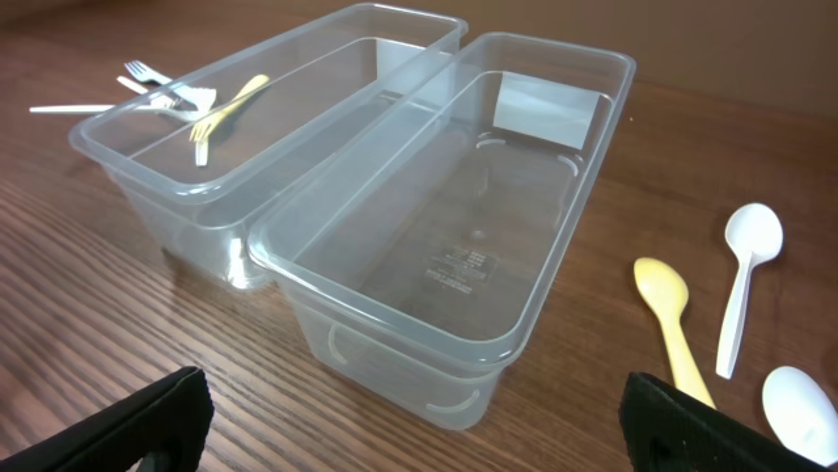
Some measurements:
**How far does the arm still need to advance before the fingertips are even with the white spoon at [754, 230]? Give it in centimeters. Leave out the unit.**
21.9

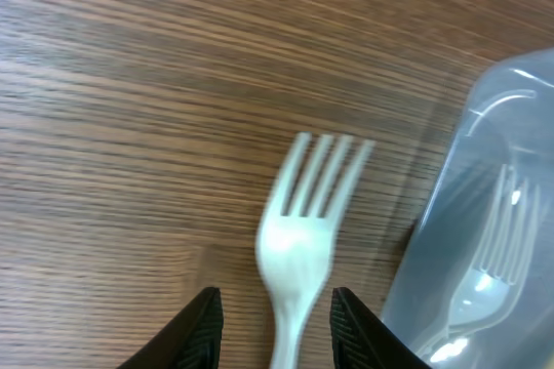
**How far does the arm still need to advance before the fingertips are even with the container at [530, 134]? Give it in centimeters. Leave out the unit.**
5.2

